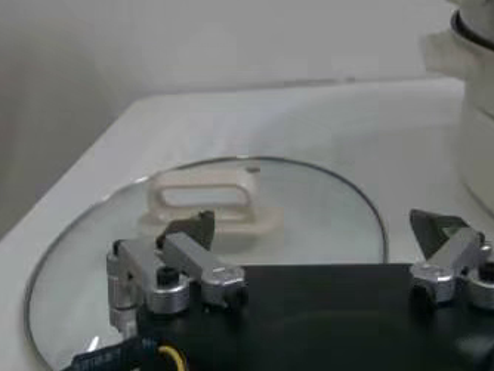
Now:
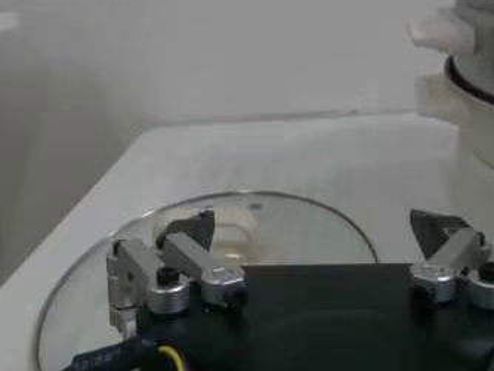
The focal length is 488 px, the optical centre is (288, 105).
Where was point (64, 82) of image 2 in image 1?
[52, 49]
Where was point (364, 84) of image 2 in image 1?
[362, 51]
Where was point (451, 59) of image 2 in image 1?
[458, 15]
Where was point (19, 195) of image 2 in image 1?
[9, 168]
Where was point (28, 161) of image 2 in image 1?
[17, 133]
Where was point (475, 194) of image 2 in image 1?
[481, 152]
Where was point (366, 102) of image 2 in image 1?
[363, 69]
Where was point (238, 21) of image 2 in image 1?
out of view
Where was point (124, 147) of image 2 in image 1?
[116, 117]
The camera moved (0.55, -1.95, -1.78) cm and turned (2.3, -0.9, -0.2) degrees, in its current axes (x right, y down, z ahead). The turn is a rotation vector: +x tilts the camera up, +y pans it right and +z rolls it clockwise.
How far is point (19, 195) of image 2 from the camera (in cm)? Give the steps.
Match in image 1: (9, 168)
Lens distortion: small
With the camera's turn undone = (9, 168) rotated by (-2.3, 0.9, 0.2) degrees = (17, 186)
Parallax in y = 186 - 195 = -9 px, too small to triangulate
Depth ~ 87.0 cm
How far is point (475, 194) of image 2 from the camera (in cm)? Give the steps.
Match in image 1: (481, 152)
Lens distortion: small
With the camera's turn undone = (481, 152) rotated by (-2.3, 0.9, 0.2) degrees = (491, 173)
Parallax in y = 173 - 194 = -21 px
Pixels from centre = 173 - 105 = 68 px
Depth = (focal length * move down - pixels from centre * move ahead) / parallax = (488 * (-1.95) - 68 * (-1.78)) / (-21) = (-951.6 - (-121.04)) / (-21) = -830.56 / (-21) = 39.6 cm
